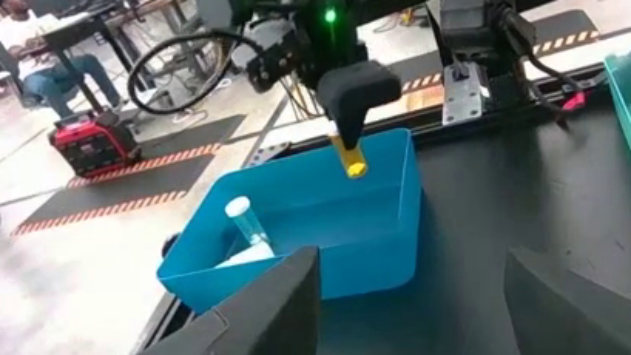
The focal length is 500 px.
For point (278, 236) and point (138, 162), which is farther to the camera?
point (138, 162)

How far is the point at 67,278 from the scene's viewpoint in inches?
105.55

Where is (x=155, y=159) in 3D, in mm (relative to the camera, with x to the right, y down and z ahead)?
(-1099, -122, 3603)

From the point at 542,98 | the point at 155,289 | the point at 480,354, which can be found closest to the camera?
the point at 480,354

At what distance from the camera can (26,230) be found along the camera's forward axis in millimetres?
3443

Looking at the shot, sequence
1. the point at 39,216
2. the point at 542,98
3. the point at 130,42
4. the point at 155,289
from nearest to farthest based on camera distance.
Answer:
the point at 542,98, the point at 155,289, the point at 39,216, the point at 130,42

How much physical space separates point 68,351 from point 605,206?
2.24 m

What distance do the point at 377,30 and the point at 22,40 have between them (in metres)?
2.67

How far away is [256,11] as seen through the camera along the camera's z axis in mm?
390

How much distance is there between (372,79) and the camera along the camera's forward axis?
387mm

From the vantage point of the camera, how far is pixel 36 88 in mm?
4106

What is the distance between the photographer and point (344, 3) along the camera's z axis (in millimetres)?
421

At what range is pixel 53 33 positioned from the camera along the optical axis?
149.72 inches

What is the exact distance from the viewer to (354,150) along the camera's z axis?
515 mm

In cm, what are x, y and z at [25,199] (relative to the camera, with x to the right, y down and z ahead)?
(-213.7, 16.7, 393.8)

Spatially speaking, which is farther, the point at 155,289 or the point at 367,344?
the point at 155,289

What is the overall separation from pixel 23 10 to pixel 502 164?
443.5 cm

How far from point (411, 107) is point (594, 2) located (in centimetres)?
287.8

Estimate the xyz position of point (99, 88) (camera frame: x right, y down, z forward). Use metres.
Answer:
(-1.724, -0.715, 4.225)

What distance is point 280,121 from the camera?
331.5 cm

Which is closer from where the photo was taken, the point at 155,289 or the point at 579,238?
the point at 579,238

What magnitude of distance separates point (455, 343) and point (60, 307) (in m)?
2.51

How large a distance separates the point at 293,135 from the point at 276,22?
15.54 inches
